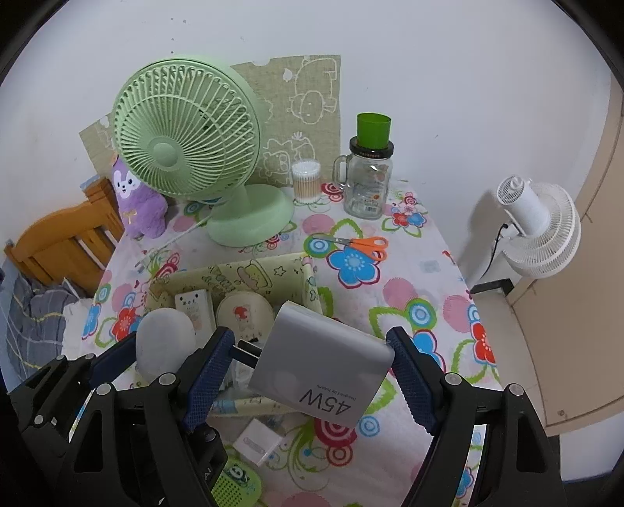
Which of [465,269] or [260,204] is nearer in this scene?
[260,204]

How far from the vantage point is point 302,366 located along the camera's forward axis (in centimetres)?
9.7

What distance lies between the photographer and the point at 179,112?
181mm

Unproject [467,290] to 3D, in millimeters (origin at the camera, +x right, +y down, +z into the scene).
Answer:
(254, 38, 328)

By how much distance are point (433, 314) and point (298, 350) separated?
0.280 meters

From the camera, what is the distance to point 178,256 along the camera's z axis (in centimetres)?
40.9

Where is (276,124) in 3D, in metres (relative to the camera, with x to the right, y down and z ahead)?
(-0.066, -0.283, 0.412)

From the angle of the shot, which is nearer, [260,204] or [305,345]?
[305,345]

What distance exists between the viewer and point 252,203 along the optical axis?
0.441 m

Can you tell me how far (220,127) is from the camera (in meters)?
0.207

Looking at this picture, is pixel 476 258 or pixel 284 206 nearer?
pixel 284 206

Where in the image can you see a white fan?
[542,230]

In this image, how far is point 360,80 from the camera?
1.138 feet

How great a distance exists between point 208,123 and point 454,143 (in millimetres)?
543

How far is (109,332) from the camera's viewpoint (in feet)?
1.011

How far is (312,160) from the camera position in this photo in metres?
0.445

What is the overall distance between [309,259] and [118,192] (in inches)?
17.75

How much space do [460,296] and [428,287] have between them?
58mm

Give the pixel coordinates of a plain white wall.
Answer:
(449, 78)
